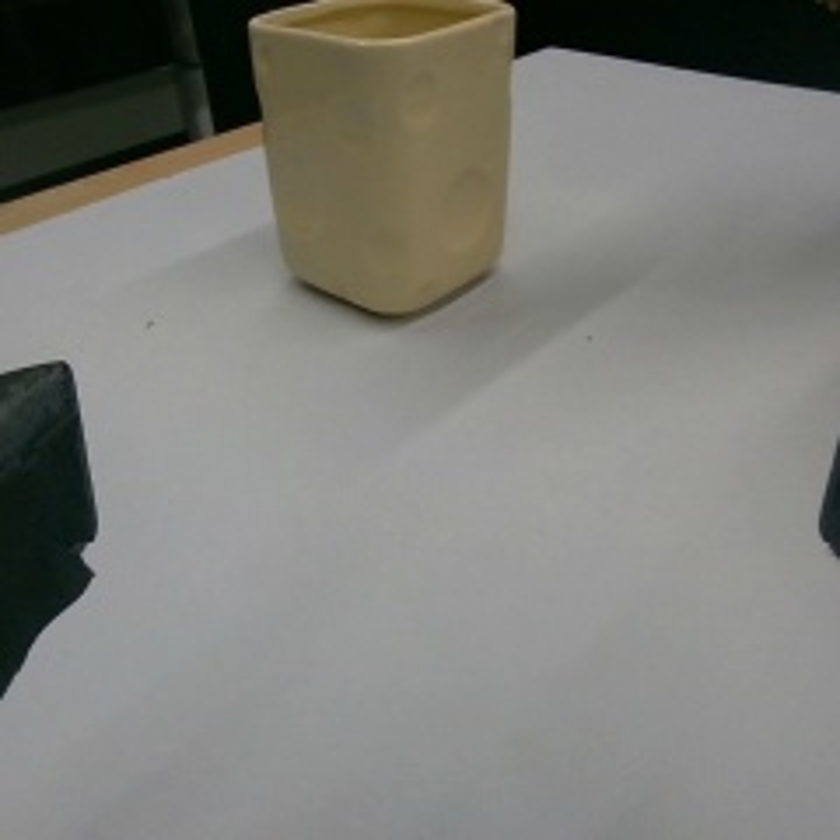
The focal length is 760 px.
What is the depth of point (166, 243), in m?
0.39
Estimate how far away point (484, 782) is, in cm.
16.6
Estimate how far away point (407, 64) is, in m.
0.25
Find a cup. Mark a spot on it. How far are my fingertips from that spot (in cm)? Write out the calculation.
Where the fingertips would meet: pixel (439, 387), depth ~ 10.8 cm
Cup: pixel (386, 148), depth ~ 27.0 cm
Forward = object depth - fingertip depth = 27.0 - 10.8 = 16.2 cm
Right of the fingertips ~ -1.2 cm
Down from the fingertips ~ -9.2 cm
Total distance = sqrt(forward**2 + right**2 + down**2) = sqrt(16.2**2 + (-1.2)**2 + (-9.2)**2) = 18.7 cm
